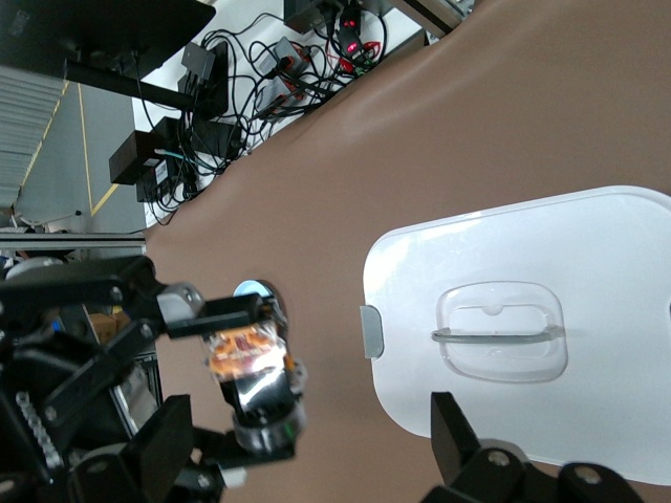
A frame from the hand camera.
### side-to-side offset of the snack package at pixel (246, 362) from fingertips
1.4 inches left

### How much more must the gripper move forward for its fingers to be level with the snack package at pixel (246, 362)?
1.9 inches

